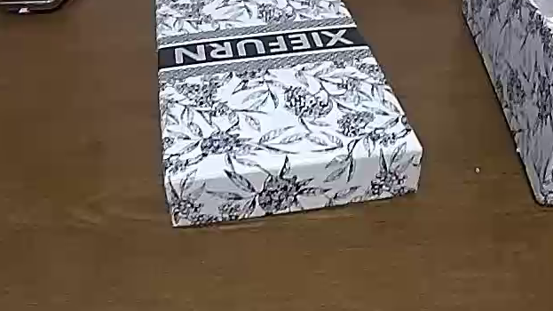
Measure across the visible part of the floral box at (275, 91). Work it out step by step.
Actual size ≈ 15.7 cm
Edges: (159, 105), (385, 79)
Apparent size = √((385 - 159)² + (105 - 79)²) = 227 px
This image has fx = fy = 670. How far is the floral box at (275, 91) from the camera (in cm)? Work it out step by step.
Distance = focal length × actual size / apparent size = 670 × 15.7 / 227 = 46.3 cm
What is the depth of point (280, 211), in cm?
41.2
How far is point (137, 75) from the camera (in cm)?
52.5
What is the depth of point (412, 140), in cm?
40.6
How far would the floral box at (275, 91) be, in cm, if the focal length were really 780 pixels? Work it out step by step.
Distance = focal length × actual size / apparent size = 780 × 15.7 / 227 = 53.9 cm
